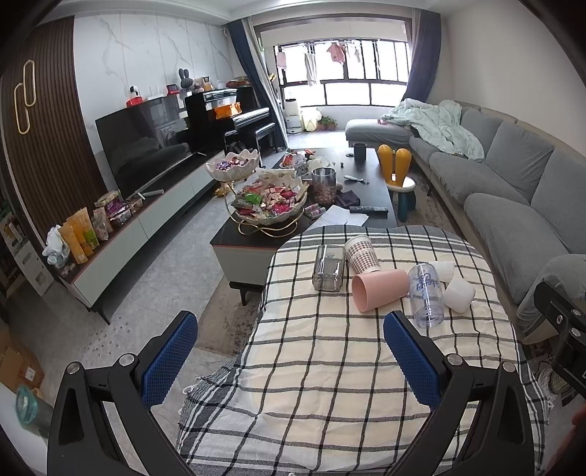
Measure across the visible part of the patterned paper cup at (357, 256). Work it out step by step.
Real size ≈ 6.4 cm
Opposite edges: (347, 260), (374, 250)
Apparent size = √((374 − 347)² + (260 − 250)²) = 29 px
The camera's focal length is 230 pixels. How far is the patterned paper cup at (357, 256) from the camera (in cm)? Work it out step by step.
Depth = focal length × real size / apparent size = 230 × 6.4 / 29 = 50.8 cm
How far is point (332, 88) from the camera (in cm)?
366.2
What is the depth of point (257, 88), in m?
2.73
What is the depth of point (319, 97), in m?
3.86
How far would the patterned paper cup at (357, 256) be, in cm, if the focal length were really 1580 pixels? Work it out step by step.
Depth = focal length × real size / apparent size = 1580 × 6.4 / 29 = 348.7 cm
